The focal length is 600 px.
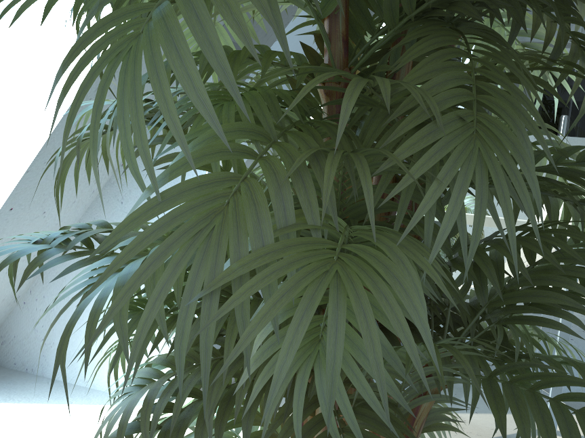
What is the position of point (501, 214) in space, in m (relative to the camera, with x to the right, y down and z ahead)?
(0.63, -0.01, 1.79)

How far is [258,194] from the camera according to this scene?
38 centimetres

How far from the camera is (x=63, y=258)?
2.24 feet

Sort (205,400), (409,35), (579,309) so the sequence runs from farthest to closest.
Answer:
1. (579,309)
2. (409,35)
3. (205,400)

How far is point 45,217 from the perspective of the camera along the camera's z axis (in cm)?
212

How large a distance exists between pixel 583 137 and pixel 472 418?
0.92 meters

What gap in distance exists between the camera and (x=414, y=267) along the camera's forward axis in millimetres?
443

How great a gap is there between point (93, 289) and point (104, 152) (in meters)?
0.50

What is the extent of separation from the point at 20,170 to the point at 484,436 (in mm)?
1646

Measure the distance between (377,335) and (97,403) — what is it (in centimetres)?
218

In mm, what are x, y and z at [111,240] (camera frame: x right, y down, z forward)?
(-112, 13, 376)

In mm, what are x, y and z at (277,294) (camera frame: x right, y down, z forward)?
(-8, 41, 329)

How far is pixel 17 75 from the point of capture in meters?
1.81

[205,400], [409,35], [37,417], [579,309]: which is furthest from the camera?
[37,417]

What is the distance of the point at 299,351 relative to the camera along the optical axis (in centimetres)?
49

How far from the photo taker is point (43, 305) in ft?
7.95

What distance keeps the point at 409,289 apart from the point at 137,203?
18cm

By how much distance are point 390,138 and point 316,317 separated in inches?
6.5

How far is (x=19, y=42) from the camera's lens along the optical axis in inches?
70.7

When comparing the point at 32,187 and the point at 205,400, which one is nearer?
the point at 205,400

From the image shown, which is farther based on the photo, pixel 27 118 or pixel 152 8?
pixel 27 118

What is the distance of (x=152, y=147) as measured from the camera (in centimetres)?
84

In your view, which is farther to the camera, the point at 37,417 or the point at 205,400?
the point at 37,417
